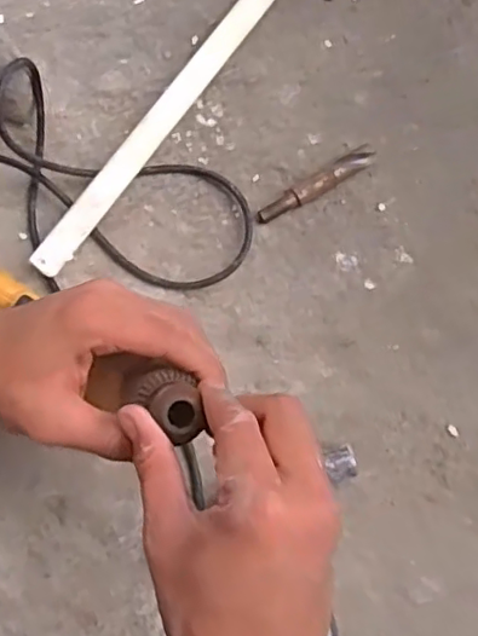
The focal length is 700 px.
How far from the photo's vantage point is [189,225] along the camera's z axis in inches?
24.06

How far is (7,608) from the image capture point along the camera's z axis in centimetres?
57.0

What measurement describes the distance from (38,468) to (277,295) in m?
0.245

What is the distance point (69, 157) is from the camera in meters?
0.613

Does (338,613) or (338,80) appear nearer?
(338,613)

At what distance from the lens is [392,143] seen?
0.624 metres

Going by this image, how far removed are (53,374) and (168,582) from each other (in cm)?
12.1

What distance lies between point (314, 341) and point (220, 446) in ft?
0.934

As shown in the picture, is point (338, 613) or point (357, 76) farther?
point (357, 76)

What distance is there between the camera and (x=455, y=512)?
582 millimetres

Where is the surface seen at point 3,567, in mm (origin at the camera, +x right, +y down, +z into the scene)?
(-188, 198, 571)

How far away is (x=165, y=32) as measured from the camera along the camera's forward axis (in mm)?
628

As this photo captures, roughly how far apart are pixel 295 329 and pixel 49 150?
10.68 inches

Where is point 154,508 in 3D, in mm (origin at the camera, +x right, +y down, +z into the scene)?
(-40, 89, 338)

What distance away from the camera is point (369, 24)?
0.641 meters

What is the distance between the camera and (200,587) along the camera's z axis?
0.310 metres

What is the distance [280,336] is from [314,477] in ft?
0.929

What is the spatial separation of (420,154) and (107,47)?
0.306 metres

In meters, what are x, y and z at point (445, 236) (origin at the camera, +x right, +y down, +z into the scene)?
(0.181, -0.072, 0.612)

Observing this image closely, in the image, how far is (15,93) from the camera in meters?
0.559
